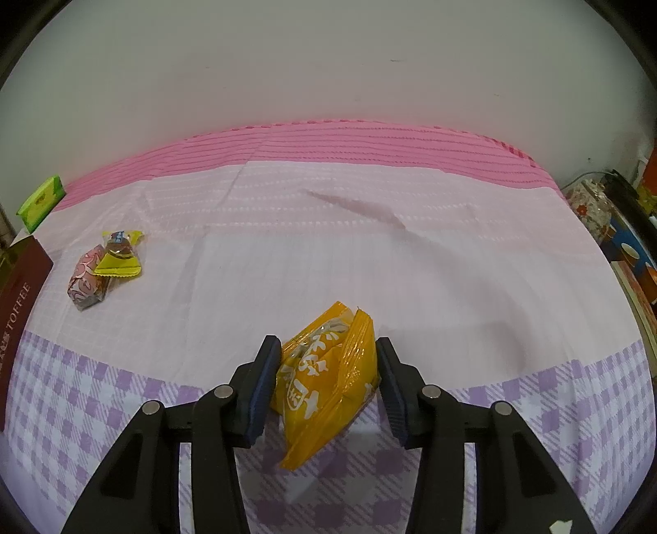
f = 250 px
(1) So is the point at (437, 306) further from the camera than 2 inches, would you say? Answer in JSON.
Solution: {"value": true}
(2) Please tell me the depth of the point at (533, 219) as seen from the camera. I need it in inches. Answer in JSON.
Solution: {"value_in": 7.8}
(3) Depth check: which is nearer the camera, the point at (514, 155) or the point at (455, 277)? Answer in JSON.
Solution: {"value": "point at (455, 277)"}
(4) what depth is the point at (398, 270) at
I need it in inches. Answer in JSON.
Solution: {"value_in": 6.0}
